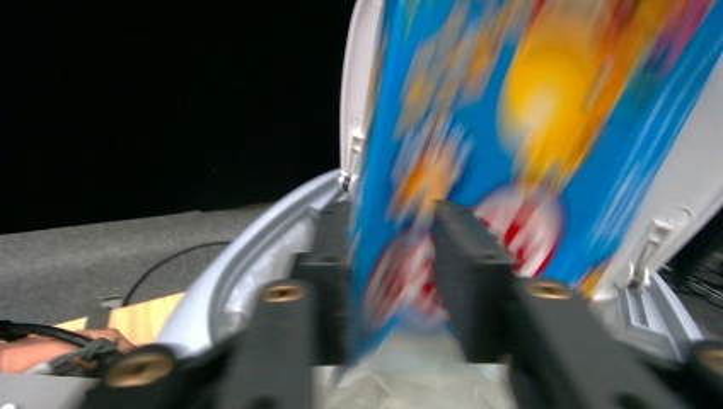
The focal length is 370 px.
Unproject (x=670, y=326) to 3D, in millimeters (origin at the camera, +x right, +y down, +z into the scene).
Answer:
(119, 46, 141)

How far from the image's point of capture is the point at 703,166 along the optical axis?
14.4 centimetres

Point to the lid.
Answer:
(362,84)

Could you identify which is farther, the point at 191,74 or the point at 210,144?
the point at 210,144

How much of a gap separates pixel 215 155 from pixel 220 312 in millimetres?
1251

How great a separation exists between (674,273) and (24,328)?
1.86 metres

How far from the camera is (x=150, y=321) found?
401 mm

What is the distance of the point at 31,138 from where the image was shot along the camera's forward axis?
40.95 inches

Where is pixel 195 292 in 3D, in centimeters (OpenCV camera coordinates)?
(-6.0, 3.1, 13.3)

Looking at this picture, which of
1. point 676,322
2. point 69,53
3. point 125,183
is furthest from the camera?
point 125,183

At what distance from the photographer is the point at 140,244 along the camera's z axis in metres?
1.36

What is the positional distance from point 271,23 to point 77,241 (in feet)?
3.45

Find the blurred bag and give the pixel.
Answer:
(512, 128)

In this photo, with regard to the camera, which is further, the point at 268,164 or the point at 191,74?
the point at 268,164

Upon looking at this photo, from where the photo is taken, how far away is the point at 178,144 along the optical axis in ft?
3.96

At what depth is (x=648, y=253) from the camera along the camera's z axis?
162 millimetres

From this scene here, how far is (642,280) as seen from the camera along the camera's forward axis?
0.16 meters

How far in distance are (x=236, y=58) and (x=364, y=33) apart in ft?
3.55

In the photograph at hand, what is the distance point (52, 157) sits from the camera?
1.09 m
